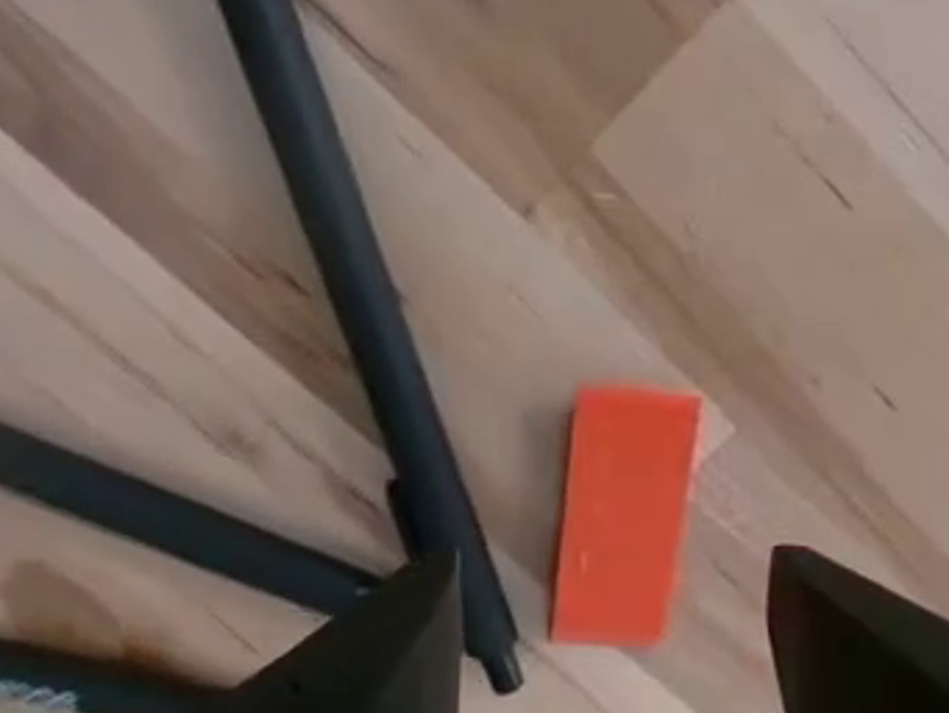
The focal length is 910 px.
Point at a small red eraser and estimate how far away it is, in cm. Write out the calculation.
Pixel: (633, 433)
Endpoints: (565, 510), (681, 523)
Size in the image = sqrt((681 - 565)^2 + (523 - 510)^2) = 117 px
Actual size: about 2.0 cm
Depth = focal length * actual size / size in the image = 910 * 2.0 / 117 = 15.6 cm
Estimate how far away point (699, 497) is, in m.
0.152
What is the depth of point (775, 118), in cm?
13.2
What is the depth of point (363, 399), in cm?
14.5
